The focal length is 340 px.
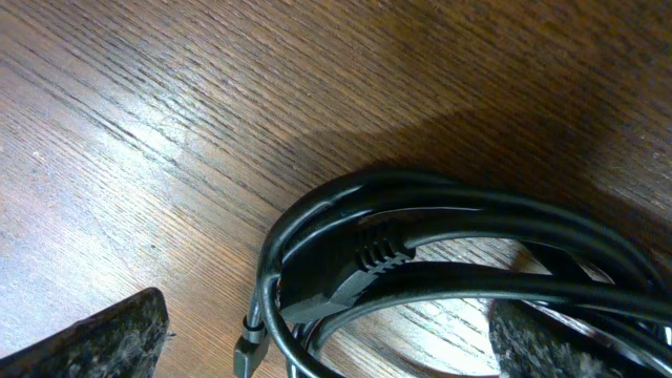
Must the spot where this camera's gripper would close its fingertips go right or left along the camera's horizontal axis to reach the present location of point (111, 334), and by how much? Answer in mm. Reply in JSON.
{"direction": "left", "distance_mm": 46}

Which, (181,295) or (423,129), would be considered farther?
(181,295)

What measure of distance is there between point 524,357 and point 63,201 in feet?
0.563

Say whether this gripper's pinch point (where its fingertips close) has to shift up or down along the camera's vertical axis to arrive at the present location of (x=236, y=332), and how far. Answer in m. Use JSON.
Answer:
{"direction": "down", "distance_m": 0.025}

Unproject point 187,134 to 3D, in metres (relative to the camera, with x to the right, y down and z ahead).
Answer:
(-0.046, -0.017, 0.104)

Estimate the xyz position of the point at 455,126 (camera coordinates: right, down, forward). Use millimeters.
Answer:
(27, -15, 79)

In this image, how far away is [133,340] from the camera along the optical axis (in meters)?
0.078

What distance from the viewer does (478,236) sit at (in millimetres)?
80

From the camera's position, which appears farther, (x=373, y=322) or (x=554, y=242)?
(x=373, y=322)

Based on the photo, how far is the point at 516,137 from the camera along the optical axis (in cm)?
7.6

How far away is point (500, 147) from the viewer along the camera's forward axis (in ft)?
0.255

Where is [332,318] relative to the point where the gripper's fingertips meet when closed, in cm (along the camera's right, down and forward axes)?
(-0.1, 0.6, 1.0)

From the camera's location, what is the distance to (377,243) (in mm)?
81

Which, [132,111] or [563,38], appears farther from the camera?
[132,111]

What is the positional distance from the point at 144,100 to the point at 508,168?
10.4cm

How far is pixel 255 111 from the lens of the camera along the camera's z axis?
0.093m

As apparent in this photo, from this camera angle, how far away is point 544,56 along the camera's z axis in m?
0.068

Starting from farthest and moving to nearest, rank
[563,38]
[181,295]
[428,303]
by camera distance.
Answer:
1. [181,295]
2. [428,303]
3. [563,38]

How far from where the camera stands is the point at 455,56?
73mm

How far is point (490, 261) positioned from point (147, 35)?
0.112 m

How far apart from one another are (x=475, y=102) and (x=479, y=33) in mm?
14

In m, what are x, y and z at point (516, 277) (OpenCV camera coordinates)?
(0.043, 0.021, 0.081)

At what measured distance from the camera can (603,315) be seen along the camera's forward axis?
3.19 inches

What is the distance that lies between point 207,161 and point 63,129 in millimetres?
60

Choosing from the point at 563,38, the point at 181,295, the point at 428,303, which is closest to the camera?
the point at 563,38

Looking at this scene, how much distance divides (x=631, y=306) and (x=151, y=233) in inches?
5.80

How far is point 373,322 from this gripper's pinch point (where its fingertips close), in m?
0.026
